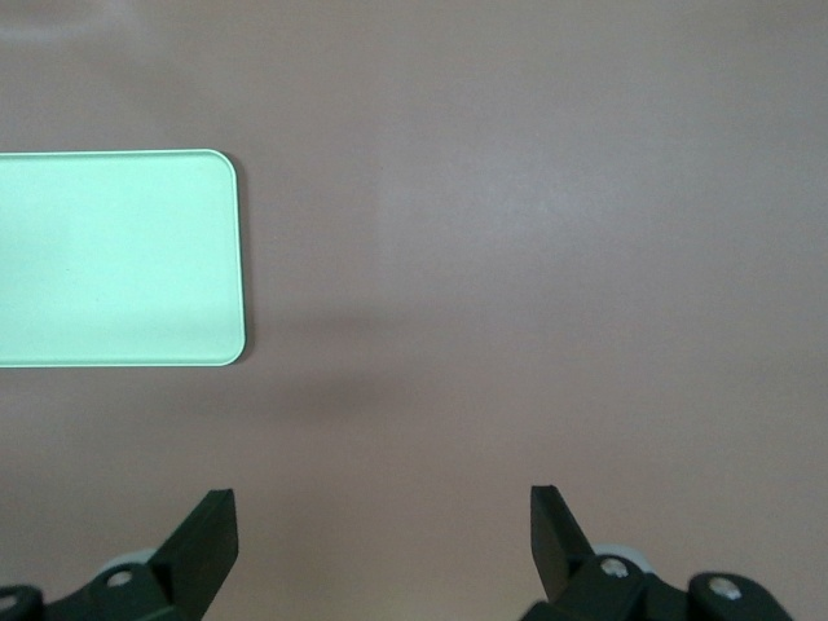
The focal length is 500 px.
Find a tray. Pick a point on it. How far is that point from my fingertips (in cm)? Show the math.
Where the fingertips would meet: pixel (384, 494), depth ≈ 16.4 cm
Tray: pixel (122, 258), depth ≈ 62.3 cm
Ahead = object depth - fingertip depth = 62.3 - 16.4 = 45.9 cm
Right of the fingertips ≈ -35.9 cm
Down from the fingertips ≈ -12.8 cm
Distance = √(ahead² + right² + down²) = √(45.9² + (-35.9)² + (-12.8)²) = 59.7 cm
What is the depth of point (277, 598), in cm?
68.8
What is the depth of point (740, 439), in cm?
63.8
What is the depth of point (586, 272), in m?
0.61
